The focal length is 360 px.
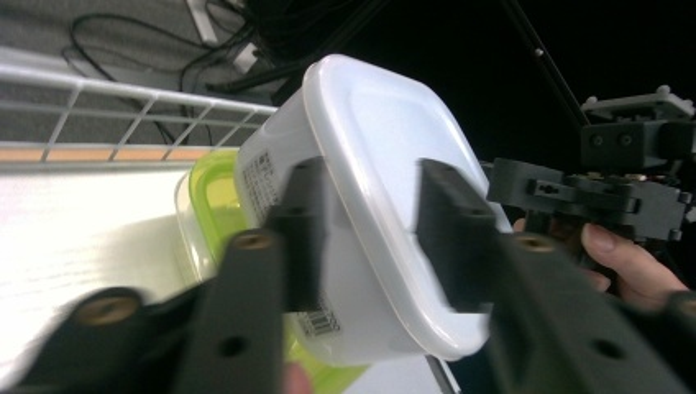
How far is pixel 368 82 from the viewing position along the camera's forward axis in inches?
5.83

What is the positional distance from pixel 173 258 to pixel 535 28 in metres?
1.219

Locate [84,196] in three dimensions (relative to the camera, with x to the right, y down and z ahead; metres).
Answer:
(-0.116, 0.000, 0.155)

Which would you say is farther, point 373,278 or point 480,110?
point 480,110

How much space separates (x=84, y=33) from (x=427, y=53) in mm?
1146

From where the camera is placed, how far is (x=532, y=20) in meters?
1.057

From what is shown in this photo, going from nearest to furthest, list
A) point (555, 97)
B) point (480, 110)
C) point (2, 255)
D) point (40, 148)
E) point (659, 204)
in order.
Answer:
point (2, 255)
point (40, 148)
point (659, 204)
point (555, 97)
point (480, 110)

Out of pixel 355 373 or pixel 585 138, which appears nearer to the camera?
pixel 355 373

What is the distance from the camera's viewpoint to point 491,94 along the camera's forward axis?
115.4 cm

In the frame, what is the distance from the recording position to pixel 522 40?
1.070 m

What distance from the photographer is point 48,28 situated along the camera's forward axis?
42.39 inches

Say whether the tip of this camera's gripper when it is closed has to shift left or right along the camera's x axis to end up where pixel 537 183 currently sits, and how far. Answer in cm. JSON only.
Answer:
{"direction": "right", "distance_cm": 9.6}

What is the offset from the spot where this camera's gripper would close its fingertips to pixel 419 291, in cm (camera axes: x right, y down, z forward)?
(1.7, 3.4, 0.3)

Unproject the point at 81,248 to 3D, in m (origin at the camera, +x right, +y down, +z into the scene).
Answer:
(-0.110, 0.021, 0.146)

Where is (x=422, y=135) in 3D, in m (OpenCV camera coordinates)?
(0.036, -0.030, 0.171)

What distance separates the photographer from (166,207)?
0.181 m

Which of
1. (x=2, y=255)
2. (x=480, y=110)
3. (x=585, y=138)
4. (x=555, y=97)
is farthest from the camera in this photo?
(x=480, y=110)

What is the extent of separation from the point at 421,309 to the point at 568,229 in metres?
0.151

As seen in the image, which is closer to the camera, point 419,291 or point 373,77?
point 419,291

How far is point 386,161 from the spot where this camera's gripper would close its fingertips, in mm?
27

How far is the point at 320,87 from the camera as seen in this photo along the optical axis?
12.0 centimetres

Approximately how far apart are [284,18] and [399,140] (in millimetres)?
1639

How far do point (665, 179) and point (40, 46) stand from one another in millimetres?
1437

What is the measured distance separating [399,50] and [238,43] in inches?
31.69

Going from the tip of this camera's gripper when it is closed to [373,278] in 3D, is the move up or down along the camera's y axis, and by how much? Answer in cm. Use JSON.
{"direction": "down", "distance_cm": 3.1}

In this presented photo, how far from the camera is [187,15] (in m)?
1.551

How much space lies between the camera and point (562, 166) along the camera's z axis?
3.549 feet
